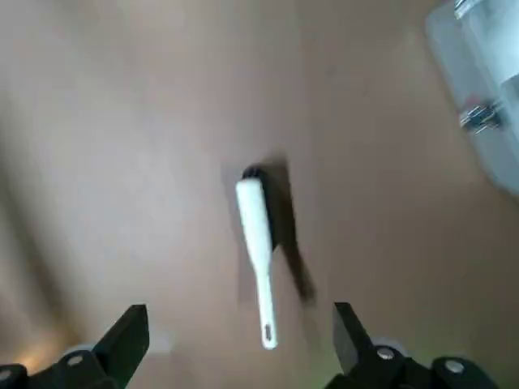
Suppose you drive the end effector forward by 18 centimeters. Would you still come up short of the white brush seen at (249, 188)? Reply YES or NO.
YES
up or down in the cam view to aim at the white brush seen at (249, 188)
Up
